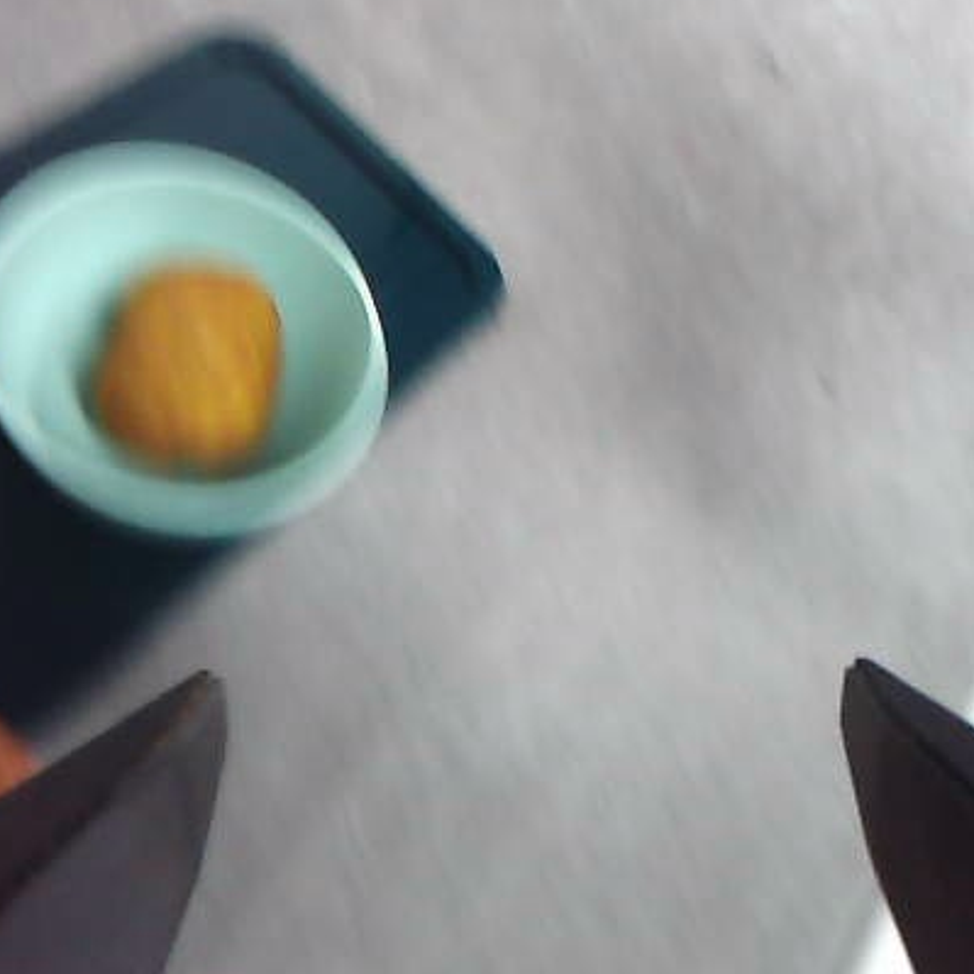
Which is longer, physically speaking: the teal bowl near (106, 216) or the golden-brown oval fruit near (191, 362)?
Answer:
teal bowl
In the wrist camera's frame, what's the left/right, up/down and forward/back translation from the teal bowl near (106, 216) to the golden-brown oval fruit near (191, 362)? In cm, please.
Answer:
right by 3.3, down by 4.9 and back by 1.6
